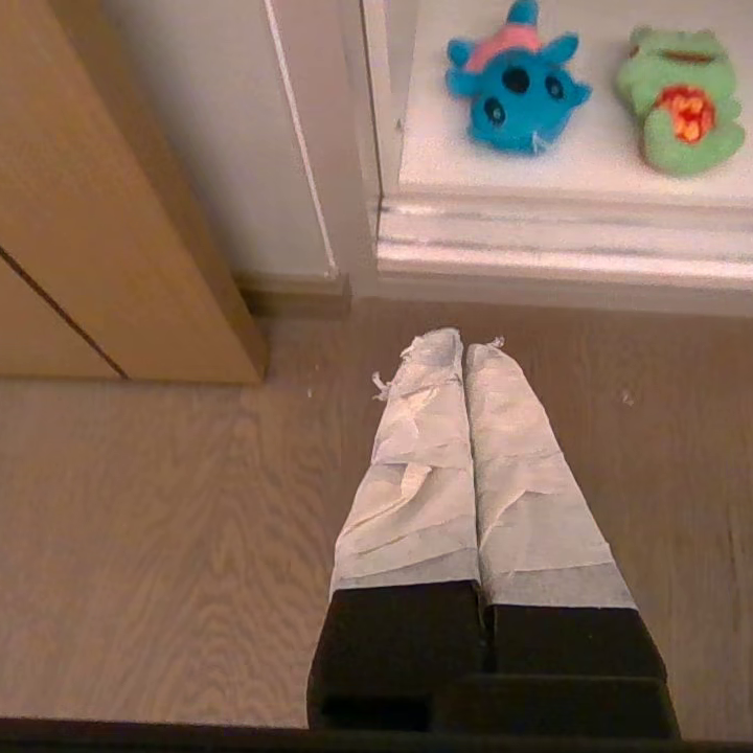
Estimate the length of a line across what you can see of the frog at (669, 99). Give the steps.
Physical size: about 11.1 cm
Endpoints: (633, 114), (735, 74)
Size in pixels = sqrt((735 - 633)^2 + (114 - 74)^2) = 110 px
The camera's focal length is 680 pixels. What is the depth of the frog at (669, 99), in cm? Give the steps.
Depth = focal length * physical size / size in pixels = 680 * 11.1 / 110 = 68.6 cm
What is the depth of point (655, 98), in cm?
71.8
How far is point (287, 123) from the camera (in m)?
0.542
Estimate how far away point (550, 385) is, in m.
0.733
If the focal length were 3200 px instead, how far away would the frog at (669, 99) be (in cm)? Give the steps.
Depth = focal length * physical size / size in pixels = 3200 * 11.1 / 110 = 322.9 cm
